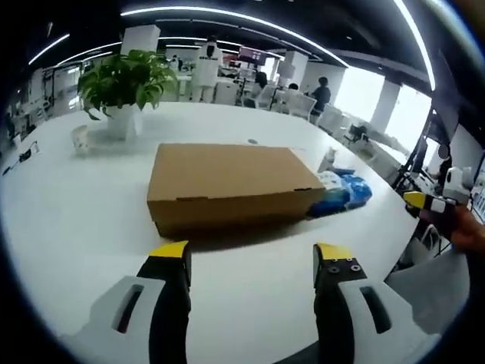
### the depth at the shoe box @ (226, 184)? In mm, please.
It's 233 mm away.

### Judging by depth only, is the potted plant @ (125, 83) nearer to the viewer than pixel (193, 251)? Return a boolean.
False

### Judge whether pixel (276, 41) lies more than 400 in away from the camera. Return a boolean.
False

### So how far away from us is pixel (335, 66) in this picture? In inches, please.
Maybe 166 in.

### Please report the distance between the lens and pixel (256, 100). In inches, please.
Close to 106 in.

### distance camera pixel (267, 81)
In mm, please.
The depth is 2714 mm.

